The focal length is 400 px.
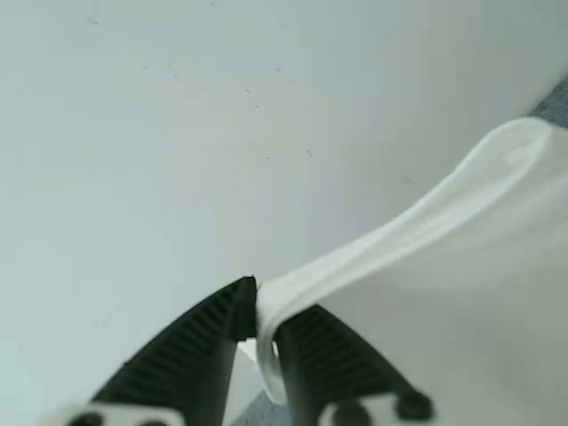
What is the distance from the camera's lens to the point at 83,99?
0.289 m

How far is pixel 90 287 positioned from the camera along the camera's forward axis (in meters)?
0.335

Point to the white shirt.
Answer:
(461, 267)

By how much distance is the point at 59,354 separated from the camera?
352 mm

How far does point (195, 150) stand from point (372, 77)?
0.147m

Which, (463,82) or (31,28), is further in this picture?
(463,82)

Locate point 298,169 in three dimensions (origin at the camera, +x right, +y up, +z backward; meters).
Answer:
(0.013, 0.035, -0.324)

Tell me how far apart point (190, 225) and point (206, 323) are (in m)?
0.229

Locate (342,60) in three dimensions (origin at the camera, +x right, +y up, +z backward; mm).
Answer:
(45, 115, -302)

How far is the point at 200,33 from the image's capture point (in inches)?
11.22

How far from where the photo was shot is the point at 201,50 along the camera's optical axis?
28.8 cm

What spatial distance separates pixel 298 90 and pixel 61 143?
0.591 ft

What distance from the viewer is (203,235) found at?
0.331m

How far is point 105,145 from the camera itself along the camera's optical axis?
30.0cm

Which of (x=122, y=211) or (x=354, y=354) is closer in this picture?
(x=354, y=354)

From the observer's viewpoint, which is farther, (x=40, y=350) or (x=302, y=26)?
(x=40, y=350)

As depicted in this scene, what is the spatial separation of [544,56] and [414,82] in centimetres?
11.0

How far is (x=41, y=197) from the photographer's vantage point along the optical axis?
307 millimetres
